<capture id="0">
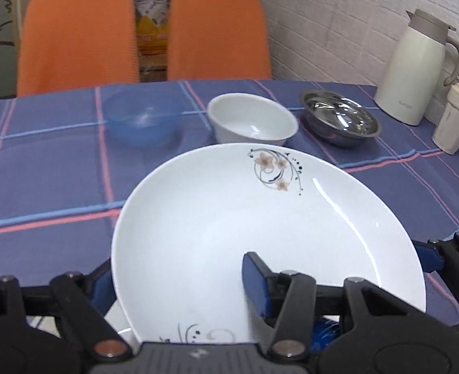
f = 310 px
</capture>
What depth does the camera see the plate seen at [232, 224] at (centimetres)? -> 17.8cm
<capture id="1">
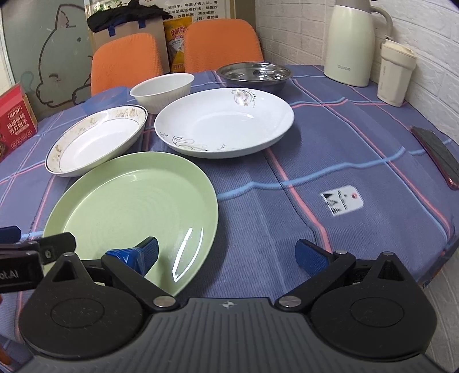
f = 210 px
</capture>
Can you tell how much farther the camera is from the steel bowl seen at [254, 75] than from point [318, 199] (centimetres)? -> 19.3cm
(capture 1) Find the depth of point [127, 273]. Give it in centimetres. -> 6.9cm
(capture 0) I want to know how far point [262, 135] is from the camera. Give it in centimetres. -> 40.8cm
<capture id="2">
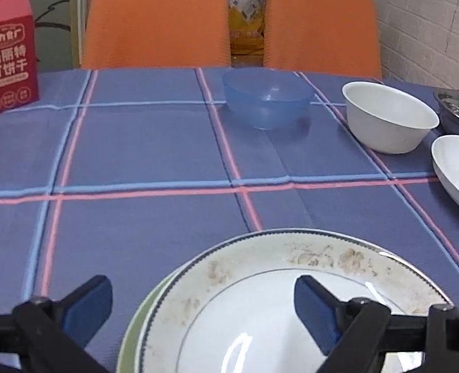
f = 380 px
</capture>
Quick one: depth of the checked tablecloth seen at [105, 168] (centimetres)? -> 30.2cm
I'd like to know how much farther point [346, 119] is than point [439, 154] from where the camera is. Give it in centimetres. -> 8.6cm
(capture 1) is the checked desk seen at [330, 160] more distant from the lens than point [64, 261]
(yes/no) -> yes
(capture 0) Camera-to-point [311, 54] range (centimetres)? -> 97.7cm
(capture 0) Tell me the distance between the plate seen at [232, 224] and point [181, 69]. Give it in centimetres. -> 80.9cm
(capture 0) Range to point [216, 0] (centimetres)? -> 83.8cm
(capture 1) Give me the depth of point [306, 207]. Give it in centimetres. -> 17.9cm
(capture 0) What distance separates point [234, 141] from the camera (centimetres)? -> 34.0cm
